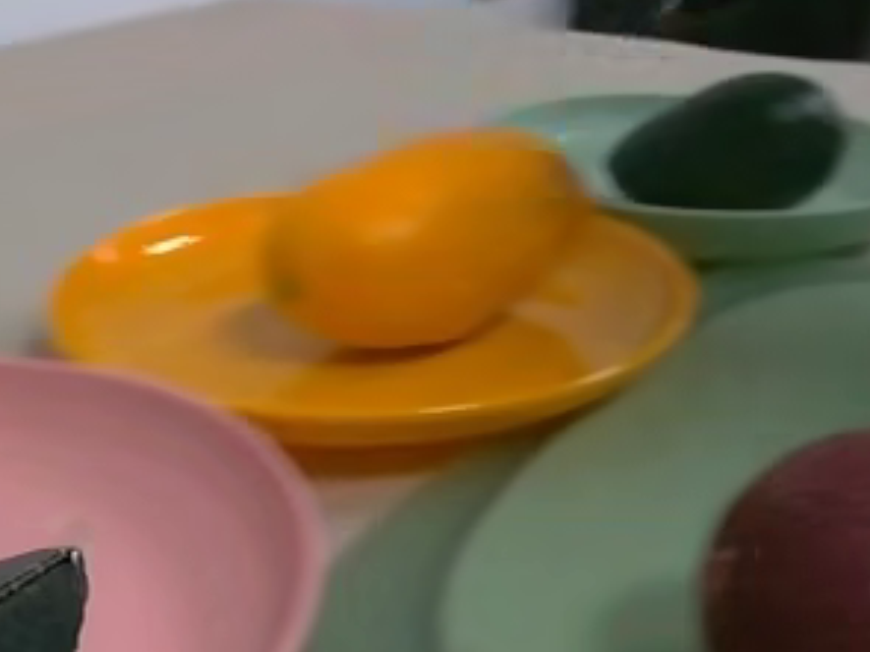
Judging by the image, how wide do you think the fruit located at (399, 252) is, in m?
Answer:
0.059 metres
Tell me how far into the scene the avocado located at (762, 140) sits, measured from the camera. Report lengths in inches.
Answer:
17.1 inches
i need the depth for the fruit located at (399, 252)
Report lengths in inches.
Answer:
12.6 inches
